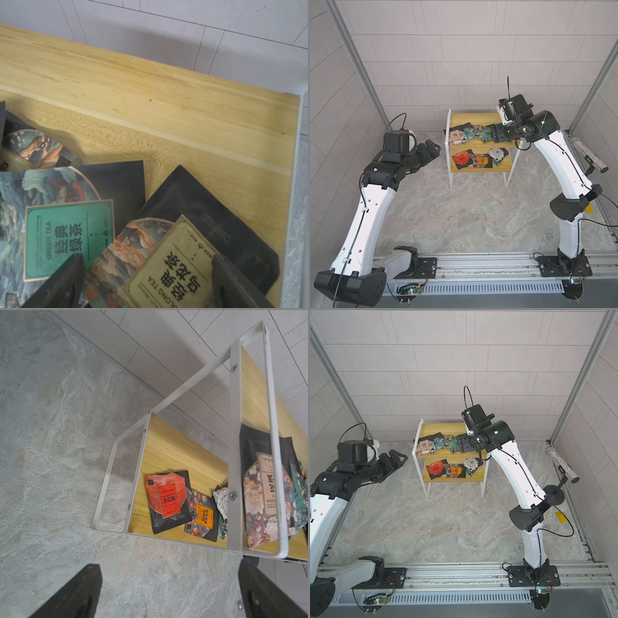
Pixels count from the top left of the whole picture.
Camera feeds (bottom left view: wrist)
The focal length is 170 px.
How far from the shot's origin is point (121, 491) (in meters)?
0.42

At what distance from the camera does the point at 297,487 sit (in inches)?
6.67

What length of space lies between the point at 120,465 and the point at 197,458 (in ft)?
0.62

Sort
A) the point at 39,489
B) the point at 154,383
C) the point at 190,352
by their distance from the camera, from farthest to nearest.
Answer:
the point at 154,383 → the point at 190,352 → the point at 39,489

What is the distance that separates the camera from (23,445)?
1.117 ft

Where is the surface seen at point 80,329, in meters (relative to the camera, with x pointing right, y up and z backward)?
(-0.175, 0.305, -0.456)

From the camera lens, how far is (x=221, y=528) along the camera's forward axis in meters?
0.35

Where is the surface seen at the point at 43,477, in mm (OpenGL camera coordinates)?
(-204, -24, -345)

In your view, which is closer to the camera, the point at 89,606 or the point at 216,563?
the point at 89,606

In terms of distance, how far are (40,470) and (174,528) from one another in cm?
26.8

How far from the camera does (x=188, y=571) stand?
47.7 cm

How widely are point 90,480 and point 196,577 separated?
1.308ft

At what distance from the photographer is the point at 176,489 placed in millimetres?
296

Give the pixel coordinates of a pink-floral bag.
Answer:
[263,496]

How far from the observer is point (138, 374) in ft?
1.73

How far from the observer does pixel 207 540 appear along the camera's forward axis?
0.32m

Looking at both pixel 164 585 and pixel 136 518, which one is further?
pixel 164 585

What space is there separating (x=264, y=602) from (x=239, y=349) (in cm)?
20.4
